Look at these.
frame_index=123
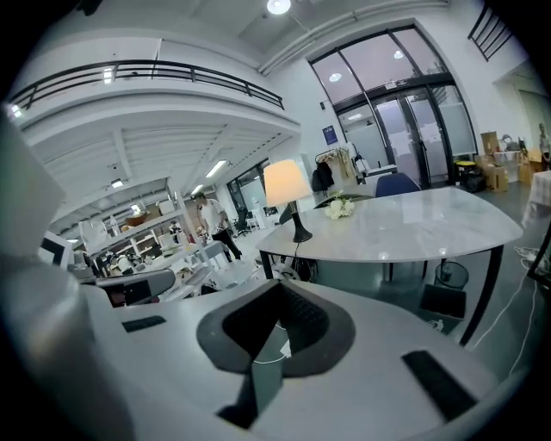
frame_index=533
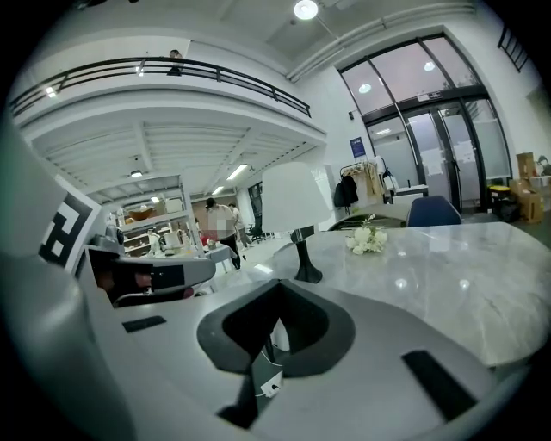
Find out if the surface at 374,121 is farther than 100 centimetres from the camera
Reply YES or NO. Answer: YES
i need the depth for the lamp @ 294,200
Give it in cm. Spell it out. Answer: thirty-three centimetres
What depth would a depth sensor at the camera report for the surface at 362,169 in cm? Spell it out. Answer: two hundred forty-eight centimetres
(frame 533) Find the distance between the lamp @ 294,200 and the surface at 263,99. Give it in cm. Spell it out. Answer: two hundred thirty-three centimetres
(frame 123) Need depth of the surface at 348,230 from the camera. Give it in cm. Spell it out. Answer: fifty-three centimetres
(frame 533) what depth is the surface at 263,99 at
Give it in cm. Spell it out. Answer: one hundred seventy-one centimetres
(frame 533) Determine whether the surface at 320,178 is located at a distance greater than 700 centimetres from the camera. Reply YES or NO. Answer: NO
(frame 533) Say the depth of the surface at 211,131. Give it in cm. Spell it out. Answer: two hundred three centimetres
